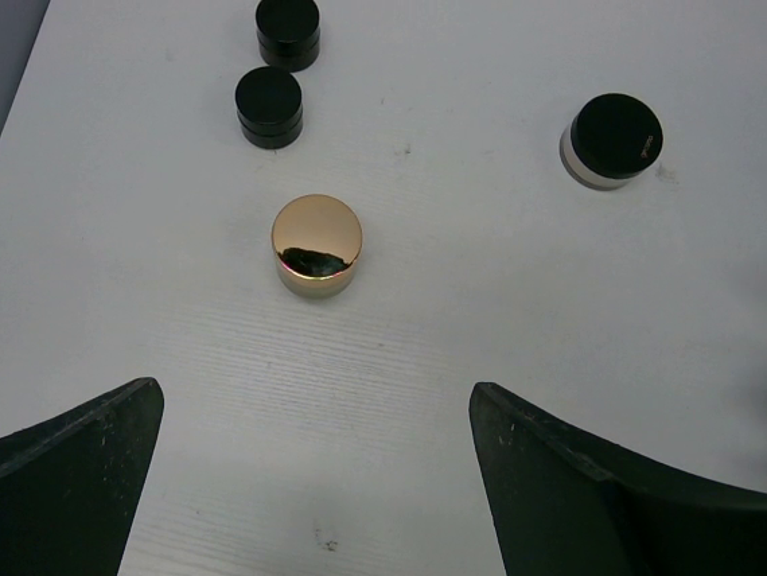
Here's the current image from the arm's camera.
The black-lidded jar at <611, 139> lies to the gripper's right.
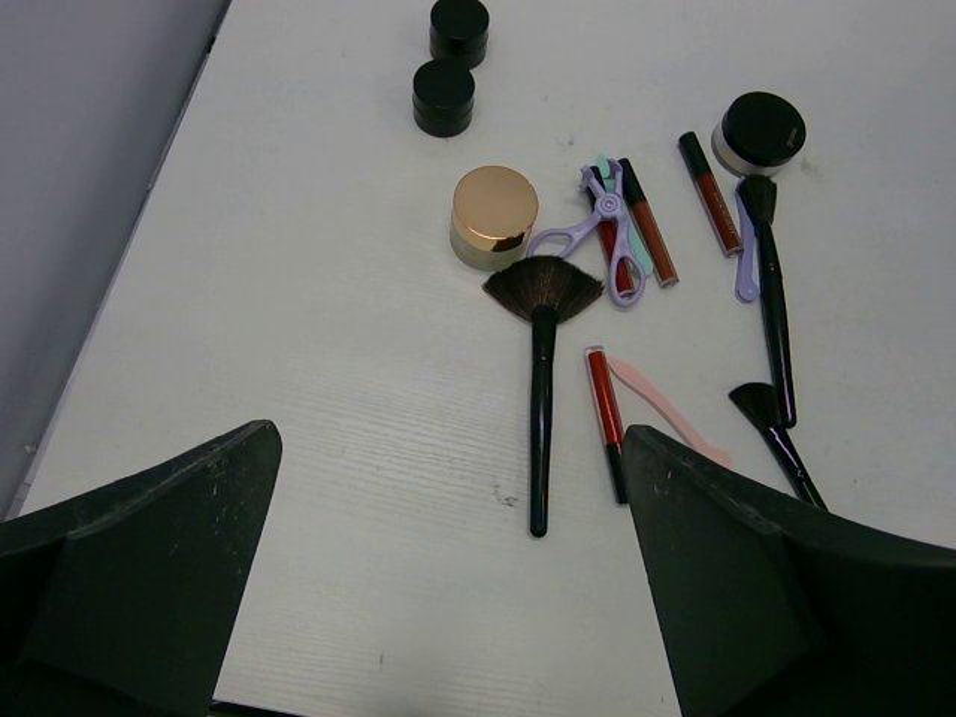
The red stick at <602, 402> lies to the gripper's right.
